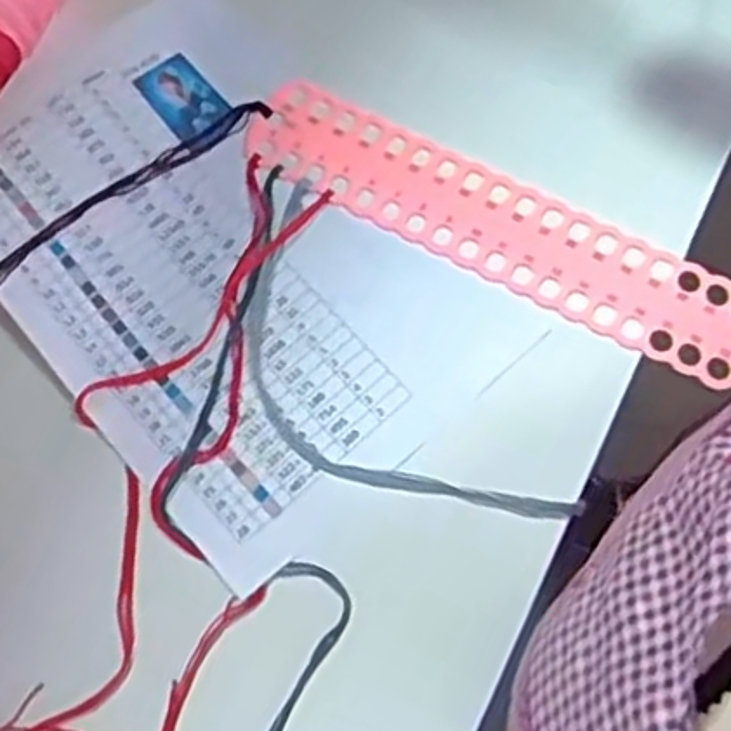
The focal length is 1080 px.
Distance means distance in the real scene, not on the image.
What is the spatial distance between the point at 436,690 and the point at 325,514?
9.9cm

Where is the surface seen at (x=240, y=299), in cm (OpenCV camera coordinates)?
(-6.7, -3.5, 57.4)

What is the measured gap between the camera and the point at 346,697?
0.524m

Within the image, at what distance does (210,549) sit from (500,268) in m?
0.210

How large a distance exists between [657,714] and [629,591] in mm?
44

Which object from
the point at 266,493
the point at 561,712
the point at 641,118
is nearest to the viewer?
the point at 561,712

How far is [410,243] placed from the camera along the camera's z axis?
0.582 m

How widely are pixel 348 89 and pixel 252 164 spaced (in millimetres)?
70

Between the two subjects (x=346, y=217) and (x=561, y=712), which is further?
(x=346, y=217)

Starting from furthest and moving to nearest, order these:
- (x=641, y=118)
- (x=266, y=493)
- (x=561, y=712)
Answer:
(x=641, y=118), (x=266, y=493), (x=561, y=712)

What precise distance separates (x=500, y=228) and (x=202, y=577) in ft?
0.785

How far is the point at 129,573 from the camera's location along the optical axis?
21.03 inches

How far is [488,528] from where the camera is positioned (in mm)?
543

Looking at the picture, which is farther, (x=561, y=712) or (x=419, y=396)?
(x=419, y=396)

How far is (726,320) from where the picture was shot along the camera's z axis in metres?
0.568

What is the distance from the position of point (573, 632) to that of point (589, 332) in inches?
10.48

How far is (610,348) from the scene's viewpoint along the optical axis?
1.854 ft

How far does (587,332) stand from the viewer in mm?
568

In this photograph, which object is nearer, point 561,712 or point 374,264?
point 561,712

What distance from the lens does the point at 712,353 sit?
0.565m

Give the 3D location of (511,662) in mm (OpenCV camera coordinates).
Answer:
(71, 144, 538)

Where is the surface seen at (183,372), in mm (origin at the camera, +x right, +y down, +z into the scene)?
(-95, 4, 562)

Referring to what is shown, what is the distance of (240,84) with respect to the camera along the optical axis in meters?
0.606
